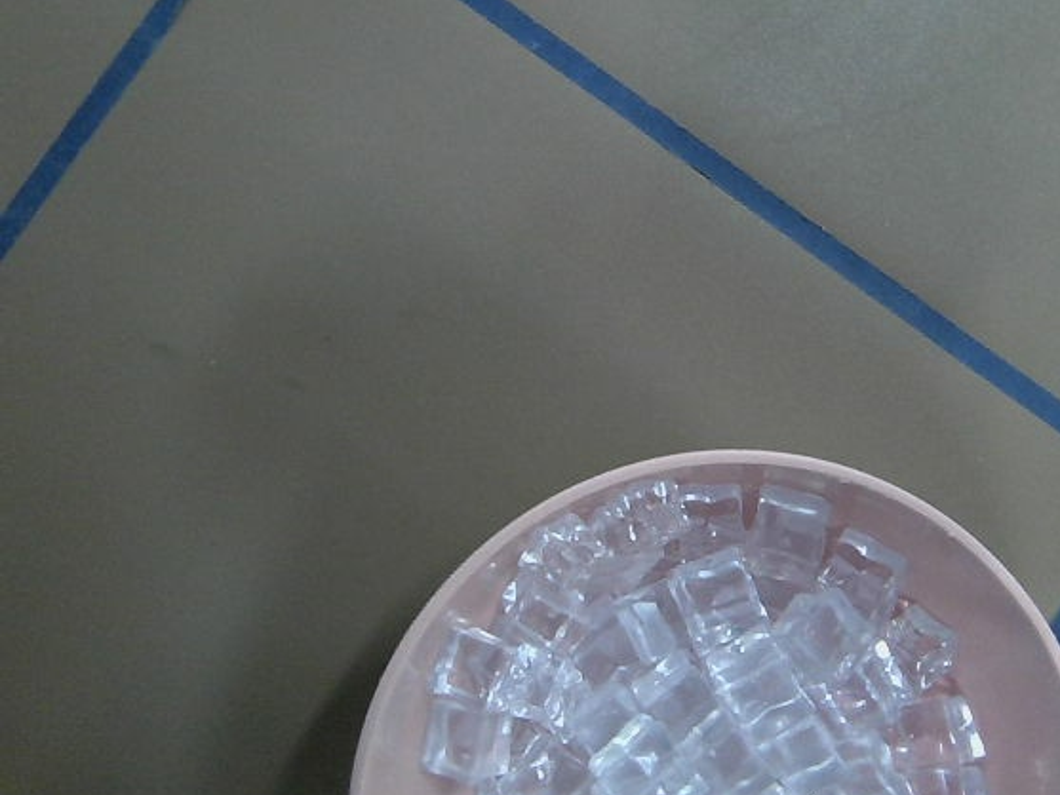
How wide do my fingers need to spread to hold the ice at (x=467, y=748)?
A: 0.7 centimeters
B: 1.4 centimeters
C: 2.6 centimeters
Answer:
C
Camera distance of the ice at (x=467, y=748)?
A: 16.4 centimeters
B: 27.7 centimeters
Answer:
B
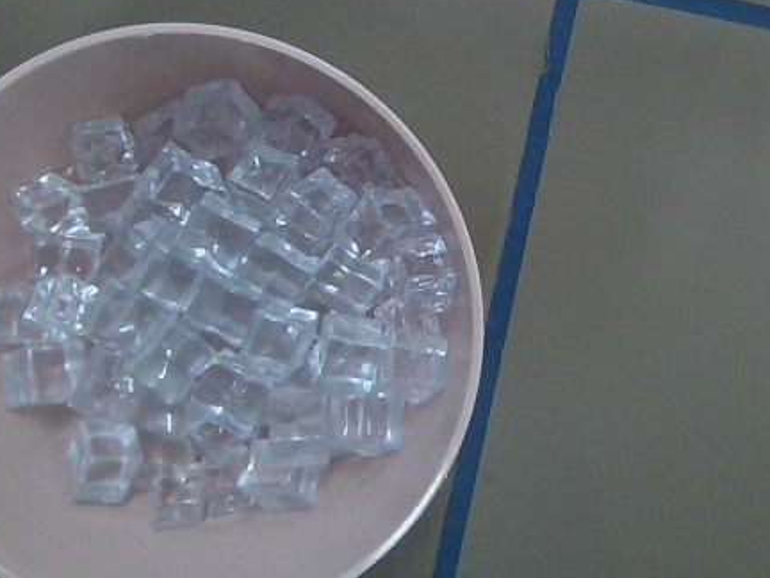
Camera distance of the ice at (x=104, y=459)?
A: 18.2 centimeters
B: 31.7 centimeters
Answer:
B
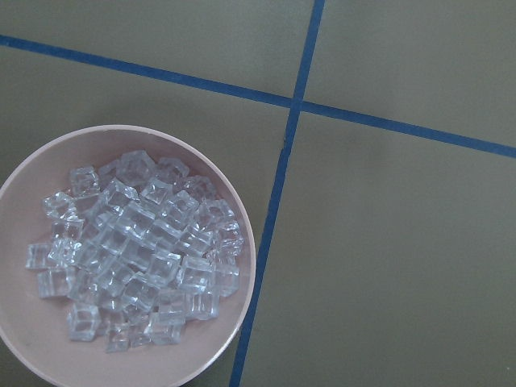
Camera distance of the pink bowl?
A: 9.9 centimeters
B: 17.2 centimeters
C: 30.0 centimeters
Answer:
C
